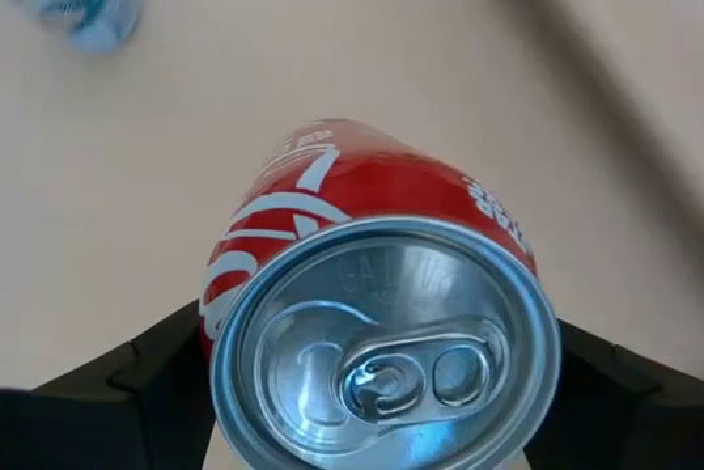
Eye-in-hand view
The fingertips will meet the red can located at (344, 174) after a gripper-frame move of 0.6 cm left, 3.9 cm up and 2.1 cm back.
